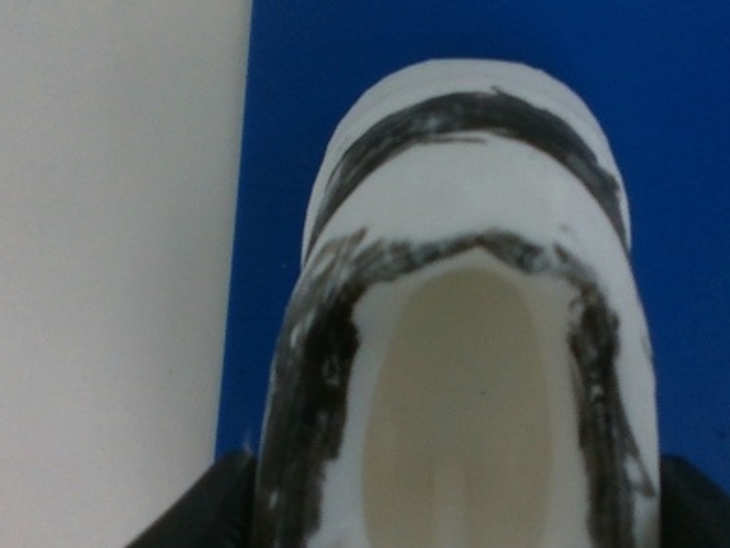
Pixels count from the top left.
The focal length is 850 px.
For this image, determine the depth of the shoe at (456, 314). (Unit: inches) Looks like 4.3 inches.
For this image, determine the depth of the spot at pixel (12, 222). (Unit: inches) Looks like 6.7 inches.
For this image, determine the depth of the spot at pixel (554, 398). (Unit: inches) Looks like 4.3 inches.
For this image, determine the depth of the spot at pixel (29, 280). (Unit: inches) Looks like 6.9 inches.
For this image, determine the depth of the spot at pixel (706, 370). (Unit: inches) Looks like 6.0 inches.
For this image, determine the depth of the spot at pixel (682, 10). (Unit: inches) Looks like 5.3 inches.
